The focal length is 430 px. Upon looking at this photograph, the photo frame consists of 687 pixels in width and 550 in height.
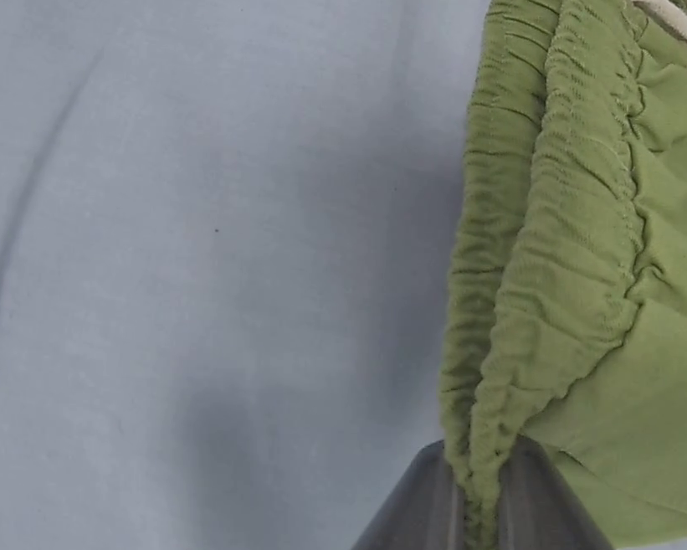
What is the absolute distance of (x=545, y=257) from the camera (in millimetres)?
73

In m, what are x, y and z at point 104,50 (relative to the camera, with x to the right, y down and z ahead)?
(-0.057, -0.047, 0.088)

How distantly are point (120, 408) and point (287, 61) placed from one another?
3.30 inches

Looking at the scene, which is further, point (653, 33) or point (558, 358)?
point (653, 33)

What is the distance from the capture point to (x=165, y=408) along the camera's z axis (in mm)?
90

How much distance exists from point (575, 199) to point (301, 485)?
8.5cm

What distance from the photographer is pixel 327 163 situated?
10.0 centimetres

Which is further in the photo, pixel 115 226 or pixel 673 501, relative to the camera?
pixel 673 501

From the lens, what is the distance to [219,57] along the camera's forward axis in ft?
0.310

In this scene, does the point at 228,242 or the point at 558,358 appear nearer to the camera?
the point at 558,358

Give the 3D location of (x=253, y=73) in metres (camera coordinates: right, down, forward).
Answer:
(-0.023, -0.045, 0.096)

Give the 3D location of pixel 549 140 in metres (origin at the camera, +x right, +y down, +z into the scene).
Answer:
(0.042, -0.028, 0.080)

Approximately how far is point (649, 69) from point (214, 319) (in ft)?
0.439

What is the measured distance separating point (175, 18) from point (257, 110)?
0.099 ft

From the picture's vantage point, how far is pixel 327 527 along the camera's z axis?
0.314 ft

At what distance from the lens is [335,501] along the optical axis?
97mm

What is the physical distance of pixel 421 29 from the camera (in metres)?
0.107

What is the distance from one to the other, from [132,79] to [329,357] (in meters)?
0.075

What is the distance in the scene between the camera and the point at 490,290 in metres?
0.083

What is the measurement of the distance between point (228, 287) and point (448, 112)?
0.070m

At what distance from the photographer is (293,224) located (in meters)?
0.098
